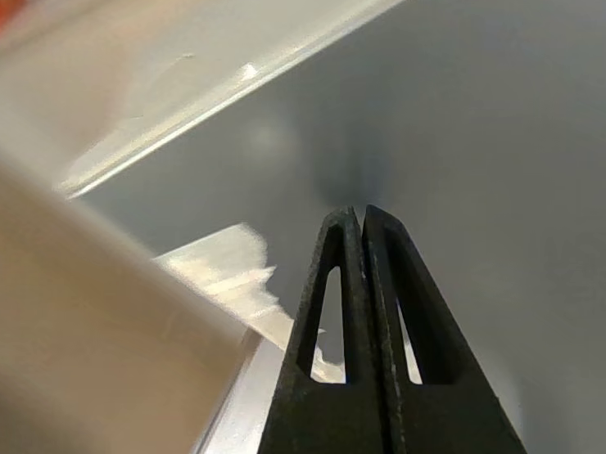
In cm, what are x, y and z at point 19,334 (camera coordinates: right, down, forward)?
(-67.6, 25.6, 127.5)

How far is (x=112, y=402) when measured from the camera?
143.8 centimetres

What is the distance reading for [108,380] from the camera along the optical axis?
4.691 feet

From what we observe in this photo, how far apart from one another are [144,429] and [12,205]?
2.331ft

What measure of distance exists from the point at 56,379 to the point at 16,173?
0.517 metres

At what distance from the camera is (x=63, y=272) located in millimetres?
1352

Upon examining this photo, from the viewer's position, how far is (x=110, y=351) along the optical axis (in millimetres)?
1433

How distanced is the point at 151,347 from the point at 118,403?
6.78 inches

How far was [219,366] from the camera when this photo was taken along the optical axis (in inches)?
66.63

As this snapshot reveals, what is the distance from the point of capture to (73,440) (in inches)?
53.38

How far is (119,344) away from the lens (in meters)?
1.453

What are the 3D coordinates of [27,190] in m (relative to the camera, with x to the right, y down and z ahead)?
(-0.665, -0.089, 1.302)

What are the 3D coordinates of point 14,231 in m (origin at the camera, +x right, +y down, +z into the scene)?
(-0.684, 0.012, 1.276)

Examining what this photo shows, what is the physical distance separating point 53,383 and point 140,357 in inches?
9.49

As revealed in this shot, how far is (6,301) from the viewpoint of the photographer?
1.258 meters

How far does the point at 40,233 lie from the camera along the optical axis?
51.81 inches
